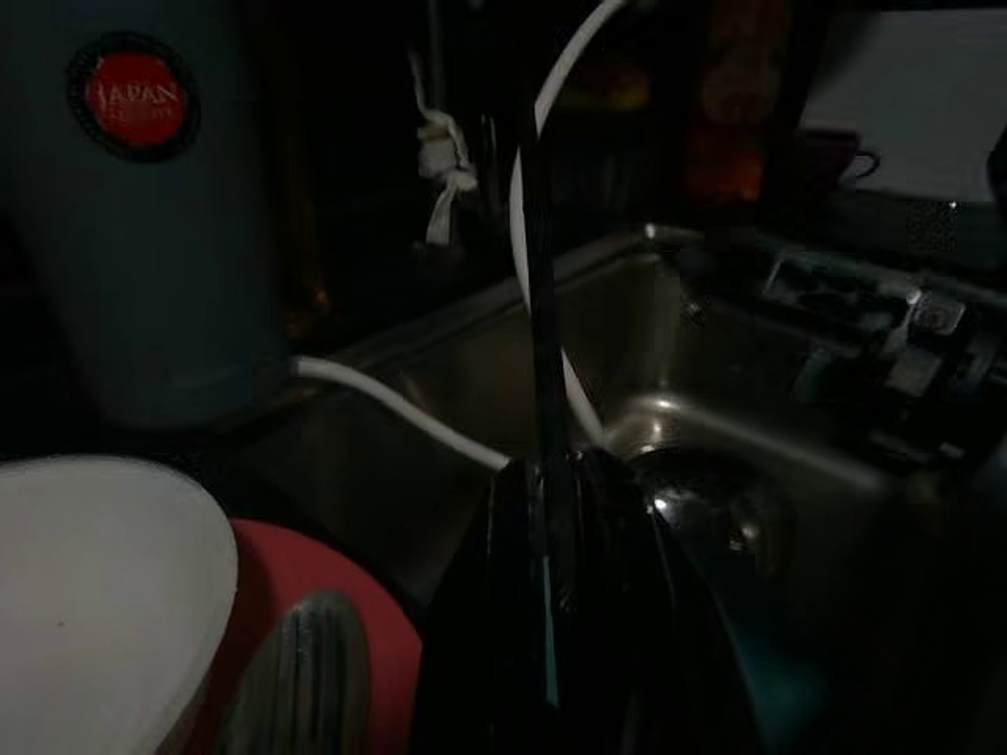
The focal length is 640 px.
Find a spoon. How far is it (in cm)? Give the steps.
Location: (298, 677)
Opposite edges: (244, 673), (370, 673)
Span in pixels = 370 - 244 = 126 px
Physical span ≈ 3.8 cm
Depth = focal length · physical span / span in pixels = 640 · 3.8 / 126 = 19.3 cm
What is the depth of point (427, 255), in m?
0.526
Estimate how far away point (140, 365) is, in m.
0.297
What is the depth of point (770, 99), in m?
0.665
